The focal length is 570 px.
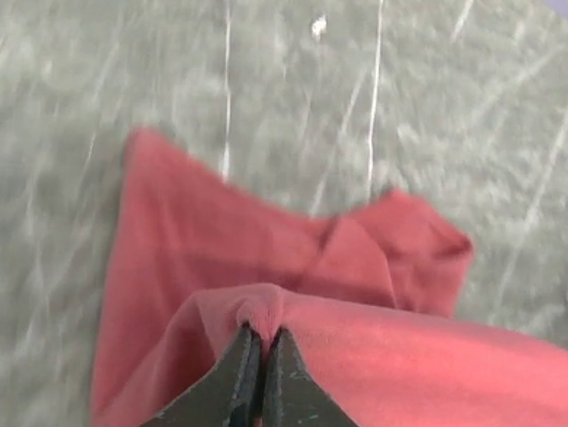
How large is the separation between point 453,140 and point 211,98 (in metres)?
0.18

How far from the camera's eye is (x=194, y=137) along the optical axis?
28.2 centimetres

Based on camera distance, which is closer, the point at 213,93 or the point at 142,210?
the point at 142,210

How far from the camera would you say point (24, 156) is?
240 mm

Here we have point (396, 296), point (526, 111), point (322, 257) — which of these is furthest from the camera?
point (526, 111)

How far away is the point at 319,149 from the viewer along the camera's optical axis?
0.33 meters

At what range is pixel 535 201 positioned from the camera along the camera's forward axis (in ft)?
1.47

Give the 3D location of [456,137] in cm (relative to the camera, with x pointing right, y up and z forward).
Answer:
(11.6, 5.0, 38.9)

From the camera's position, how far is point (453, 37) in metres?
0.38

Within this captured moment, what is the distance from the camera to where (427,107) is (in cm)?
37.1

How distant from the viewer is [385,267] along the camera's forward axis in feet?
1.11

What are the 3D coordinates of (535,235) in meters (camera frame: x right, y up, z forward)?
(0.202, -0.018, 0.454)

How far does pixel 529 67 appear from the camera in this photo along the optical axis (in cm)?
42.7

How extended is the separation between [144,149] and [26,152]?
0.05 metres

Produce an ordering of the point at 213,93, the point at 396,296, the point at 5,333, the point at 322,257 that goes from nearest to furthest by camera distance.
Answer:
the point at 5,333, the point at 213,93, the point at 322,257, the point at 396,296

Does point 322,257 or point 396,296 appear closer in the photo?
point 322,257

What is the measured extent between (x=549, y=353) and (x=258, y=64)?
0.19m

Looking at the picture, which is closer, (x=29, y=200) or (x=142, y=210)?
(x=29, y=200)

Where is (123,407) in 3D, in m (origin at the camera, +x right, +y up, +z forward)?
(-0.074, -0.089, 0.256)

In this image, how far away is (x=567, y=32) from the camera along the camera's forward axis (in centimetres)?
45.1

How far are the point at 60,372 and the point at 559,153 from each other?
40.3 cm

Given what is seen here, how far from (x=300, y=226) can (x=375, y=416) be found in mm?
156

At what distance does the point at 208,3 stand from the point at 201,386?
22.5 cm
